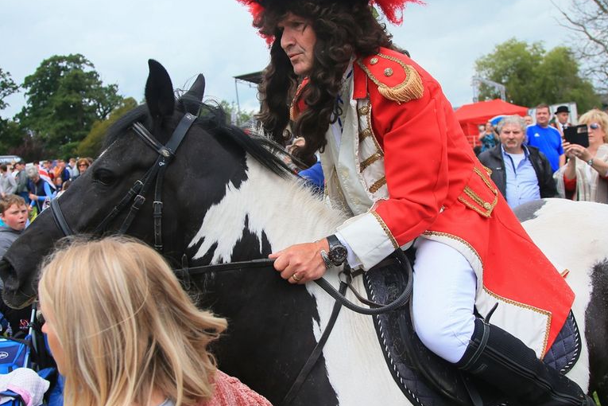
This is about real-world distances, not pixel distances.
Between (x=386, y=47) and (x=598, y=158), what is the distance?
3.88 meters

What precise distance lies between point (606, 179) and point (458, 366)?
162 inches

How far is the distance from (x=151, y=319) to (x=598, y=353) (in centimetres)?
220

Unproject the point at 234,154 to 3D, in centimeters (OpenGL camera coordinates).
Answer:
(-28, 19, -209)

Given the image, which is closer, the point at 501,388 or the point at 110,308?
the point at 110,308

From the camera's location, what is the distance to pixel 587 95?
1975 inches

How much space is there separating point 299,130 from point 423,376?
106cm

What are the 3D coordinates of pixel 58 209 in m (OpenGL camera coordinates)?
(-0.91, -0.02, -1.94)

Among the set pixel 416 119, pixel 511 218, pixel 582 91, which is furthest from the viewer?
pixel 582 91

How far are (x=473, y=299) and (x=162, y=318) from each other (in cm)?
118

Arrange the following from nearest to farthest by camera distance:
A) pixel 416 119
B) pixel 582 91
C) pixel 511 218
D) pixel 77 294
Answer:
pixel 77 294
pixel 416 119
pixel 511 218
pixel 582 91

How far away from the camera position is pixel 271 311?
197cm

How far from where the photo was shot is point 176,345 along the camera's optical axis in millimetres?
1325

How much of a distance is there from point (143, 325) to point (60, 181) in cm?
2102

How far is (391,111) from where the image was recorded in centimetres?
195

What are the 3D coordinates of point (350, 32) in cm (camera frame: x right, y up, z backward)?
(18, 66, -201)

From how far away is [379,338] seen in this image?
1.95 meters

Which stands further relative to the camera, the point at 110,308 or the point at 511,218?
the point at 511,218

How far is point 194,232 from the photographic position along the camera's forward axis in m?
2.00

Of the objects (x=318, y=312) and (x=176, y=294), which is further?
(x=318, y=312)

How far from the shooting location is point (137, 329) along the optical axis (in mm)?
1266

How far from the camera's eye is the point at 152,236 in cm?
195

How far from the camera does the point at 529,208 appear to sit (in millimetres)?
3317
